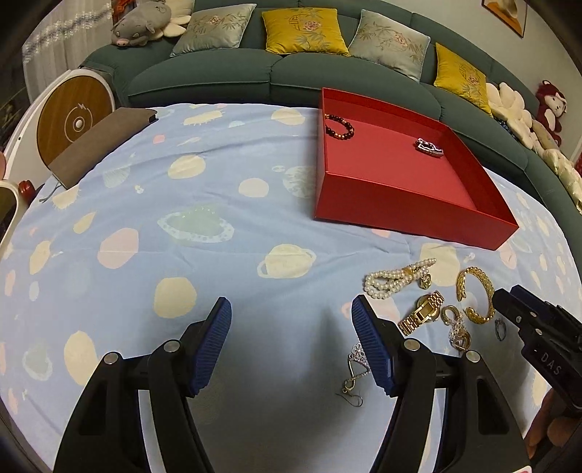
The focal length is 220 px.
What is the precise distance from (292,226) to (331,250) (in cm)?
3.8

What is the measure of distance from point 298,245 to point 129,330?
0.481 feet

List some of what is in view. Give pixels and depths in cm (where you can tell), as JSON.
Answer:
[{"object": "red tray", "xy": [400, 204], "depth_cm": 16.4}, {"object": "silver earring", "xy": [355, 369], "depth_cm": 12.7}, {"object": "pearl strand", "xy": [391, 278]}, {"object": "gold bangle", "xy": [475, 295]}, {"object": "gold watch", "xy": [422, 313], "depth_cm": 14.4}, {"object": "brown notebook", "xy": [98, 146]}]

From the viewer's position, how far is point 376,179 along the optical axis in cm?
23.5

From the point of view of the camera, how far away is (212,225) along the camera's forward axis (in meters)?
0.180

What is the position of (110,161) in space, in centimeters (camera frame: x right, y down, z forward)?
(-26.0, -11.9, 22.8)

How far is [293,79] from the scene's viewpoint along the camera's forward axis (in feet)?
2.184

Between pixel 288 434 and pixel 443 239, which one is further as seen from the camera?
pixel 443 239

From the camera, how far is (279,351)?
0.131 meters

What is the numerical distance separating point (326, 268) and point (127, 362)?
0.142m

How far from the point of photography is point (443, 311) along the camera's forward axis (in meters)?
0.150

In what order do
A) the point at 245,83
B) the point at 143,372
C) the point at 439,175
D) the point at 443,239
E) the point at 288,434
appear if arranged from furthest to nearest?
1. the point at 245,83
2. the point at 439,175
3. the point at 443,239
4. the point at 288,434
5. the point at 143,372

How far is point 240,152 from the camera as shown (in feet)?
0.794

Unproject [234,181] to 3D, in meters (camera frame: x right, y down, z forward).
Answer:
(-0.058, -0.063, 0.214)

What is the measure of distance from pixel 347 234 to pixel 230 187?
0.118 metres

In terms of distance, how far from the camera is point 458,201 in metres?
0.238

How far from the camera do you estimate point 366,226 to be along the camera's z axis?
0.639 feet

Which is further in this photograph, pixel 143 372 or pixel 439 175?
pixel 439 175
